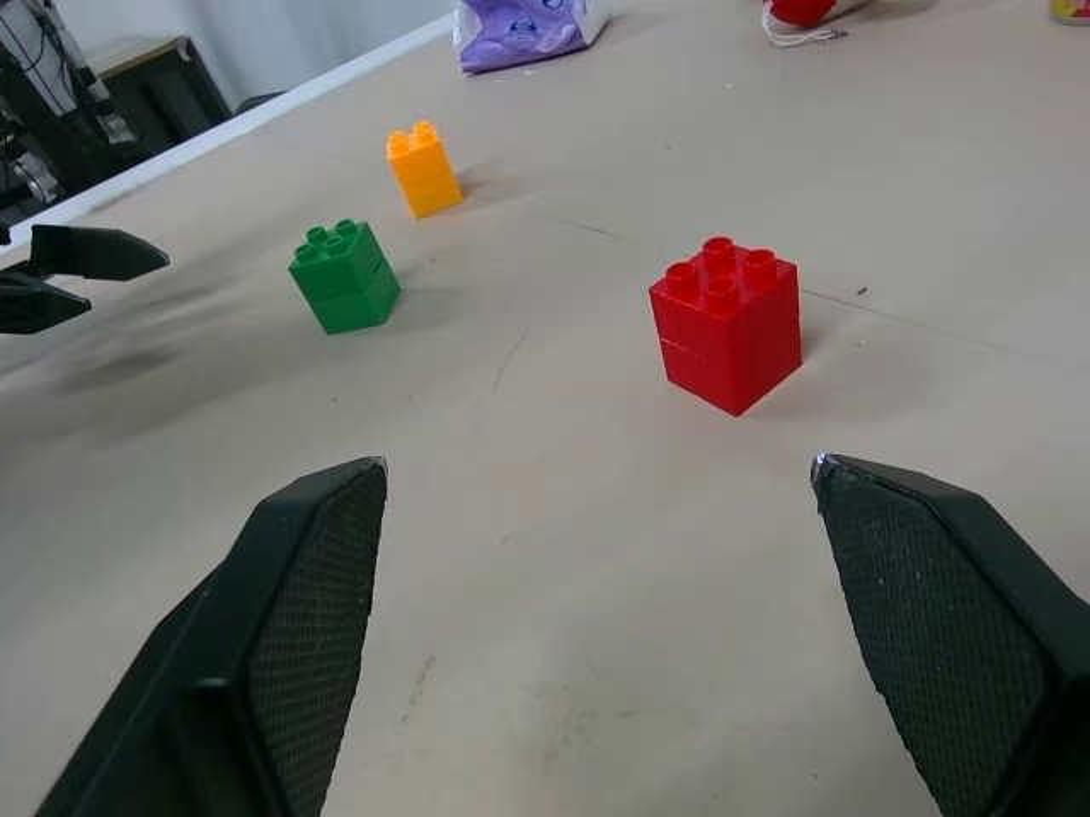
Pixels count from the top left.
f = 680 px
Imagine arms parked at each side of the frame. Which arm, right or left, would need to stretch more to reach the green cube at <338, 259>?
right

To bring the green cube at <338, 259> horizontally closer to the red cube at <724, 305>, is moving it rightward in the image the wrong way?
no

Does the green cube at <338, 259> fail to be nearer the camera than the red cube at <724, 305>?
yes

